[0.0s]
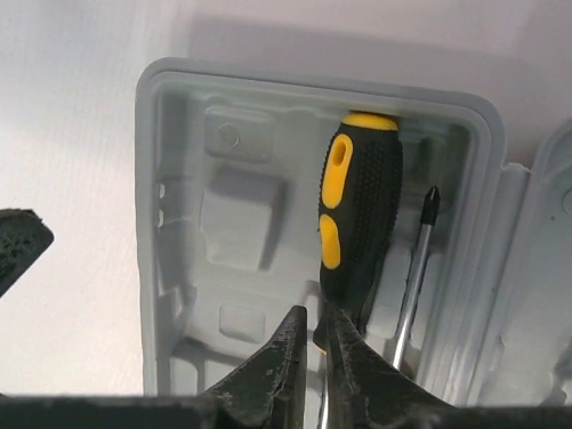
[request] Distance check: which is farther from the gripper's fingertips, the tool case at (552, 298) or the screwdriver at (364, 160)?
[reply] tool case
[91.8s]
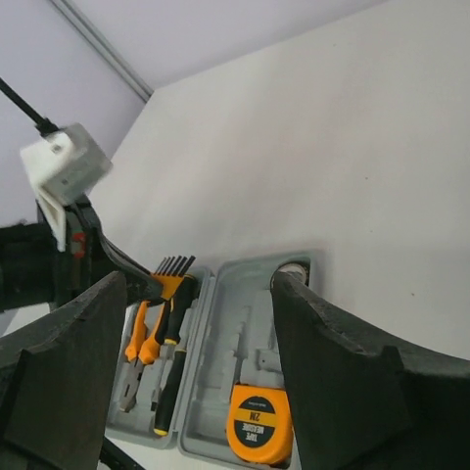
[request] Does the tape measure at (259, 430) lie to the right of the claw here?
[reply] Yes
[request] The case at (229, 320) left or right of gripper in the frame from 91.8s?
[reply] right
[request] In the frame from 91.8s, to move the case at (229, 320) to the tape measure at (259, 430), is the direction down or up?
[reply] down
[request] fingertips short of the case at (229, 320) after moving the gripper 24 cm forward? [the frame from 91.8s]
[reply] No
